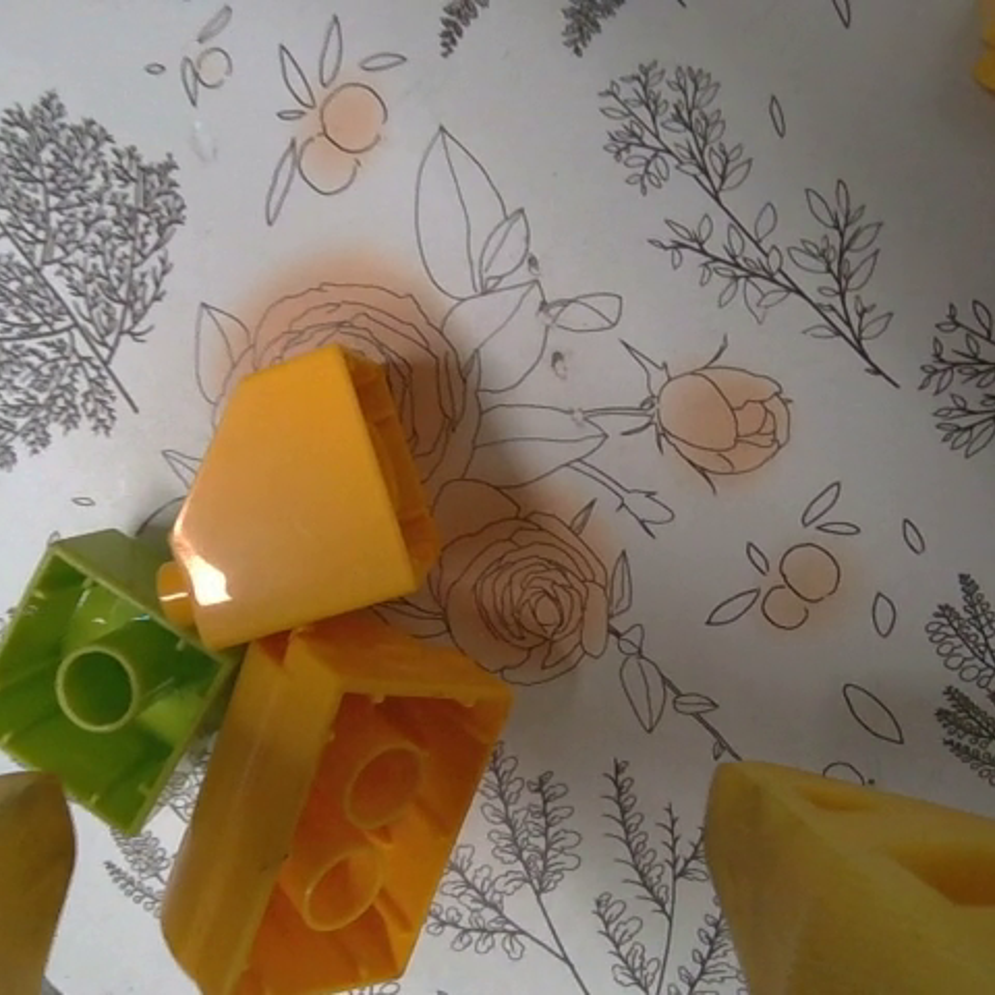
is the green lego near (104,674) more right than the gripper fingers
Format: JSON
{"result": false}
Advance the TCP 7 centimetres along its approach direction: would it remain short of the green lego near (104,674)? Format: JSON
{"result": false}
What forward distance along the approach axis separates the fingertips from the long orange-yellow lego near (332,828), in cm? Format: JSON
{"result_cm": 1.0}
